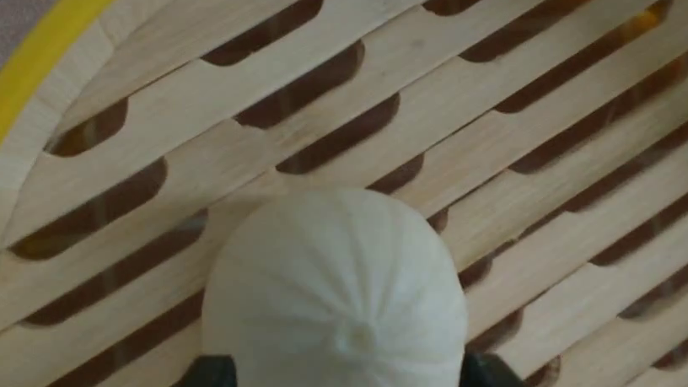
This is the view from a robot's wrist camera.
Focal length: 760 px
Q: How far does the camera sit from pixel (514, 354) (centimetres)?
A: 17.2
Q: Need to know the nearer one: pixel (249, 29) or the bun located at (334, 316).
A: bun located at (334, 316)
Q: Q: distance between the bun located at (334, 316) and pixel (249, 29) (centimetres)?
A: 6.9
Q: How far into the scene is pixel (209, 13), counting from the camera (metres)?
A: 0.158
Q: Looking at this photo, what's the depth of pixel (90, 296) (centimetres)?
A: 15.5
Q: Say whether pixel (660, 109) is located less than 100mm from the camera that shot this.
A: no
